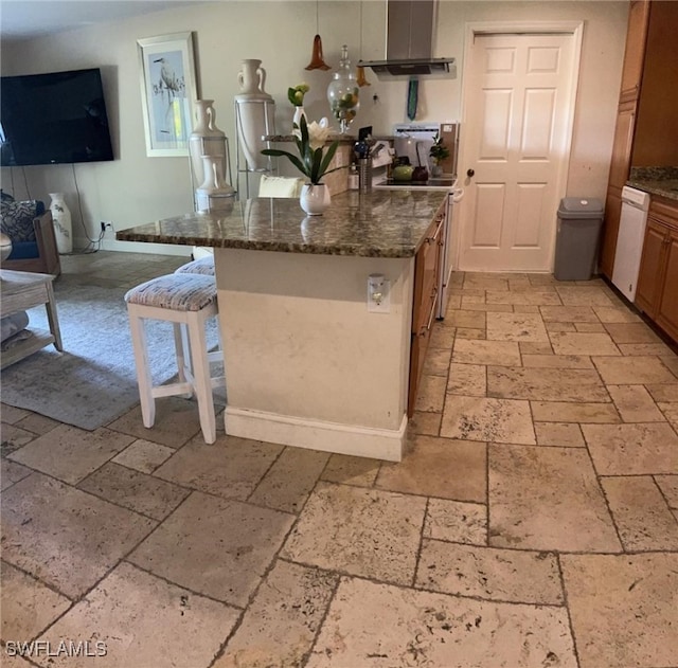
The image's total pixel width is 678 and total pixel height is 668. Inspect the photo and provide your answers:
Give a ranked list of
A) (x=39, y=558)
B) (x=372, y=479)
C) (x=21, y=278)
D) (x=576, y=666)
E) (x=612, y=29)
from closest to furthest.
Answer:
(x=576, y=666)
(x=39, y=558)
(x=372, y=479)
(x=21, y=278)
(x=612, y=29)

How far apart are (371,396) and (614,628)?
1035 millimetres

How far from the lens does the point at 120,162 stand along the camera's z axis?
20.2ft

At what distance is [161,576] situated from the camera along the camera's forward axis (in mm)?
1569

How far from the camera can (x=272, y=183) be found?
4184 millimetres

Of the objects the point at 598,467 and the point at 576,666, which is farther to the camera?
the point at 598,467

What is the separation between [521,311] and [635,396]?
1.39 meters

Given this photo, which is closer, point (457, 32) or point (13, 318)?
point (13, 318)

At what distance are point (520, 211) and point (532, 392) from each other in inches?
108

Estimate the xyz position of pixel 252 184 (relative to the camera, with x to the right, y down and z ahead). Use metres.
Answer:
(-0.89, -1.54, 5.55)

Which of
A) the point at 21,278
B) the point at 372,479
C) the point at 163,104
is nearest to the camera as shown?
the point at 372,479

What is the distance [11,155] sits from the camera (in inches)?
247

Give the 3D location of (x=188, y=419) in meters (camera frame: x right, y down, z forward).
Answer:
(-0.69, 0.39, 2.45)

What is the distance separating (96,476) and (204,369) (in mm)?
562

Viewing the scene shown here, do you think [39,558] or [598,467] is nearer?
[39,558]

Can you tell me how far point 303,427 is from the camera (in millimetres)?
2178

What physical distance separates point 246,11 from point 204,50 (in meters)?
0.57

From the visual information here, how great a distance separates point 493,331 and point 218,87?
3.81m

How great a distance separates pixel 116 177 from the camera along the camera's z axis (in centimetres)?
624

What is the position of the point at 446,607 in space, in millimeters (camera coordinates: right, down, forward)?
(290, 738, 1455)

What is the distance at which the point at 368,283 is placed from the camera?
1909 mm

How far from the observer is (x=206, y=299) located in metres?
2.09

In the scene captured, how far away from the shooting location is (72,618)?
4.69 ft
